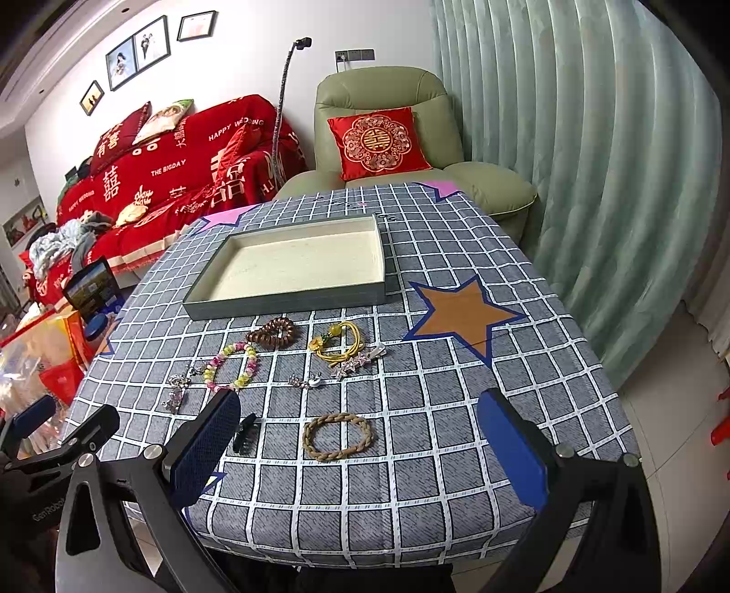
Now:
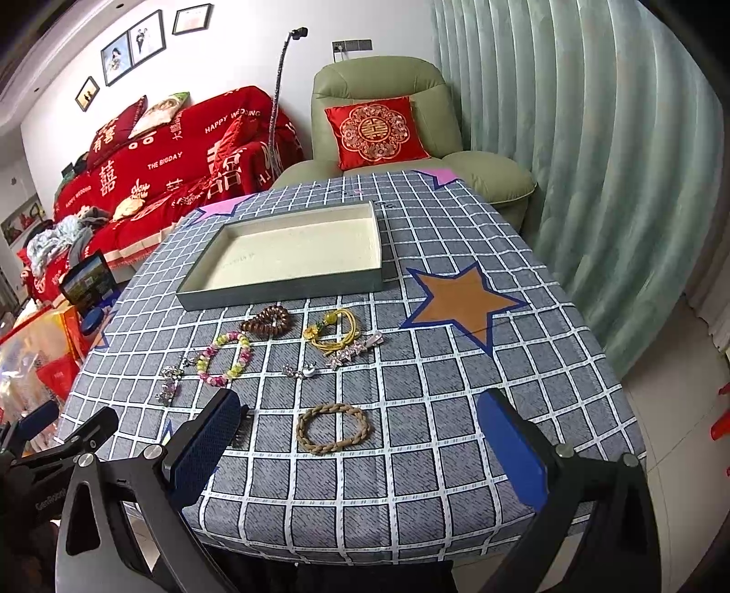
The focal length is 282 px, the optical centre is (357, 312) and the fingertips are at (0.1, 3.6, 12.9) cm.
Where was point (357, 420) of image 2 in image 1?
[361, 428]
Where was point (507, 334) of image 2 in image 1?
[505, 346]
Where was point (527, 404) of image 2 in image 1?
[525, 414]
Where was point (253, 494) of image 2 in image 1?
[260, 500]
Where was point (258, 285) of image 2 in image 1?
[263, 297]
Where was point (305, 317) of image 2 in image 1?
[310, 329]
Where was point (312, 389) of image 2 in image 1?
[317, 399]
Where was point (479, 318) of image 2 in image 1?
[479, 330]
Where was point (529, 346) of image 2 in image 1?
[527, 357]
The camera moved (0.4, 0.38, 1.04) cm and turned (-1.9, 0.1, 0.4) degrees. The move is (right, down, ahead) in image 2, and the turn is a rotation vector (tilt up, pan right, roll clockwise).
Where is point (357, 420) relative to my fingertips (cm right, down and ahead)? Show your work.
Same point in image 1: (361, 428)
Lens distortion: small
Corrected for the turn = (361, 428) rotated by (1.9, -0.1, -0.4) degrees = (361, 417)
Parallax in x = 361 − 357 = 4 px, too small to triangulate
Depth by eye ≈ 22.9 cm
Right of the camera ≈ 0.0 cm
Down from the camera ≈ 9.3 cm
Offset = (right, down, depth) − fingertips = (0.0, 9.3, 22.9) − (0.1, 3.6, 12.9) = (-0.1, 5.7, 10.0) cm
Between the fingers? no
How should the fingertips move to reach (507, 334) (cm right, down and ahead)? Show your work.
Same point in image 1: (505, 346)
Lens distortion: too large to triangulate
Depth by eye ≈ 27.5 cm
Right of the camera ≈ 16.3 cm
Down from the camera ≈ 2.4 cm
Offset = (right, down, depth) − fingertips = (16.3, 2.4, 27.5) − (0.1, 3.6, 12.9) = (16.2, -1.2, 14.6) cm
Between the fingers? no
